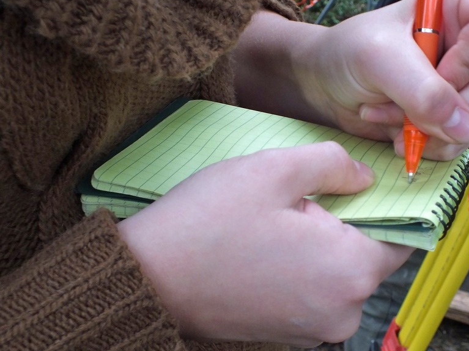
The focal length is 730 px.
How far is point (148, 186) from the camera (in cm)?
27.8
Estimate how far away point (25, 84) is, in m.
0.24
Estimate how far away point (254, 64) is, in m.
0.35
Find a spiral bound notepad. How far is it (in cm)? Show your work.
Position in the image: (264, 131)
Endpoints: (120, 149), (461, 195)
Span in the image = √((461 - 120)² + (195 - 149)²) = 344 px
True span ≈ 13.5 cm
Distance = focal length · true span / span in the image = 730 · 13.5 / 344 = 28.6 cm
